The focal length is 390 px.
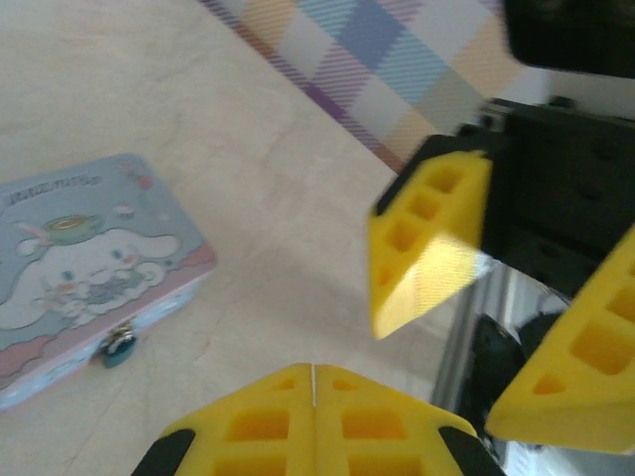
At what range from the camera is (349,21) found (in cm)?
64.2

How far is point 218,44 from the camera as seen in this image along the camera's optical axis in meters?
0.62

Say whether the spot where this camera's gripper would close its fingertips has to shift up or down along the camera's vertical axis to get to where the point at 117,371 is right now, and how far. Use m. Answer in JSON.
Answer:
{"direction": "down", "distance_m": 0.071}

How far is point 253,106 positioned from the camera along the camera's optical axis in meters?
0.58

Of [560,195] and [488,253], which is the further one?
[488,253]

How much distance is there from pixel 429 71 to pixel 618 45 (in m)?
0.60

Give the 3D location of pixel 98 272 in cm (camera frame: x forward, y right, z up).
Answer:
(27.0, -14.8, -2.3)

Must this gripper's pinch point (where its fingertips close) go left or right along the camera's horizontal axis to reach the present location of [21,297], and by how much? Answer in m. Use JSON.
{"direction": "left", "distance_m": 0.181}

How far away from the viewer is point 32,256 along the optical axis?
0.25 meters

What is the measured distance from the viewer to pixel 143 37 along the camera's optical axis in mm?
543

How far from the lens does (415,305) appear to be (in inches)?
5.05

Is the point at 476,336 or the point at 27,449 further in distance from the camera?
the point at 476,336

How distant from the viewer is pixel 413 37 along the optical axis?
2.011ft

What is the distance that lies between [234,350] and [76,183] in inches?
7.68

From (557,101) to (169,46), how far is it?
57.0 cm

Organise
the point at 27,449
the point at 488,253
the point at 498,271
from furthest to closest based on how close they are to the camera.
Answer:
the point at 498,271, the point at 27,449, the point at 488,253

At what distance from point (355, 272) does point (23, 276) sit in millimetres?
349

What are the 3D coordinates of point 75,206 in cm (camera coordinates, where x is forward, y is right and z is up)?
(28.5, -17.4, 2.4)

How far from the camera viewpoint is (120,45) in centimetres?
51.2

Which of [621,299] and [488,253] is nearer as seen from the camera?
[621,299]

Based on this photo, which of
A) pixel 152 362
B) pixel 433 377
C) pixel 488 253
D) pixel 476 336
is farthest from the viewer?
pixel 476 336

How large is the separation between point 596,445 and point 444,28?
2.085 ft

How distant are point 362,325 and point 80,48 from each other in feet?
1.58

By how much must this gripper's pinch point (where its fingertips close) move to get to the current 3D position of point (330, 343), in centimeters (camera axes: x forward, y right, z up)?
(33.0, 2.0, -7.8)

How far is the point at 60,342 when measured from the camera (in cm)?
23.6

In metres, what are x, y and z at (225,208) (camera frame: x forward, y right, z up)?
(0.451, -0.100, 0.035)

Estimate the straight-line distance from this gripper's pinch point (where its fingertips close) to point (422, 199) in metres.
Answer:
0.07
